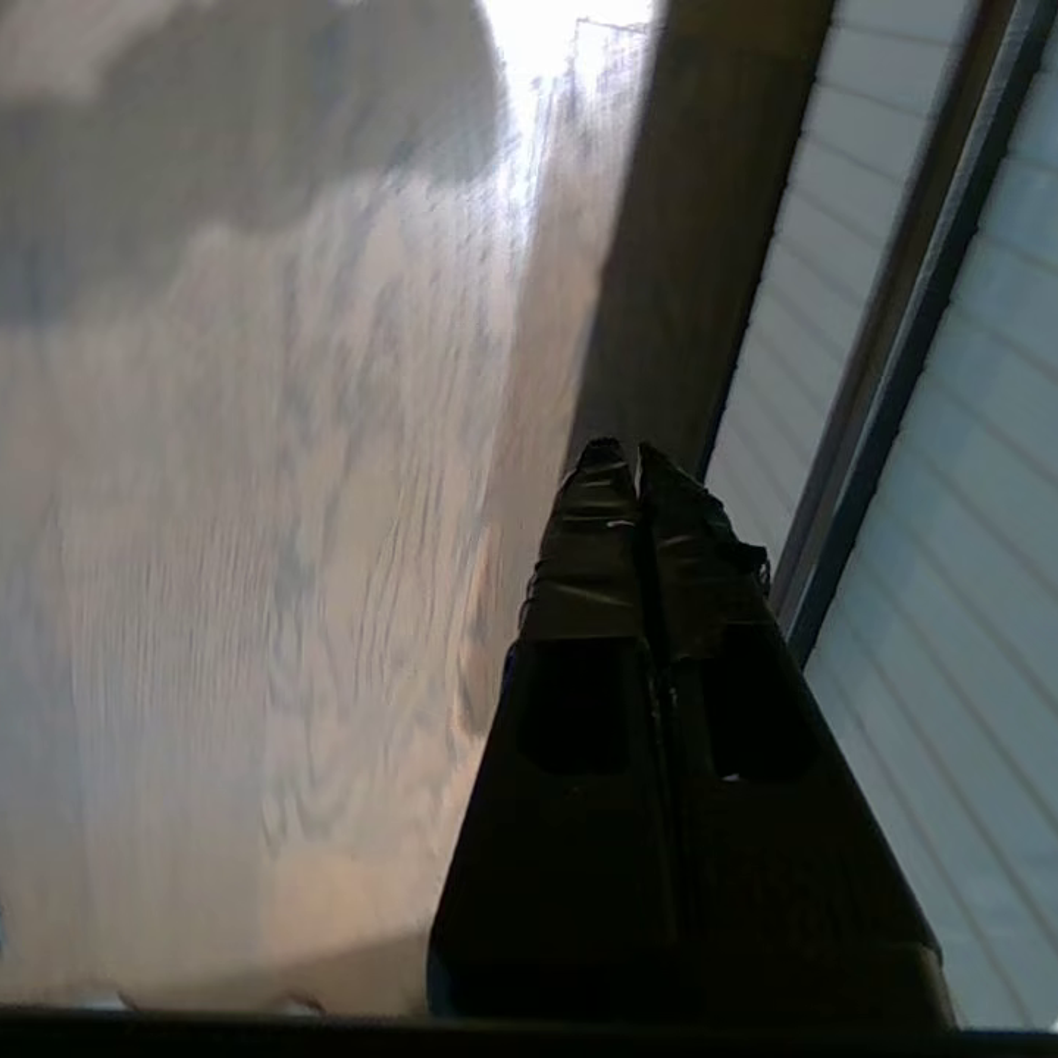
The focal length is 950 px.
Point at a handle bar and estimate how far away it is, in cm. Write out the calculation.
Pixel: (905, 340)
Opposite edges: (867, 308), (934, 332)
Apparent size = √((934 - 867)² + (332 - 308)²) = 71 px
Real size ≈ 2.1 cm
Distance from the camera = focal length × real size / apparent size = 950 × 2.1 / 71 = 28.1 cm
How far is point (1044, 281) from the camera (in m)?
0.23
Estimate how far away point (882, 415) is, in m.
0.29
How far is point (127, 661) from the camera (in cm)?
62.6
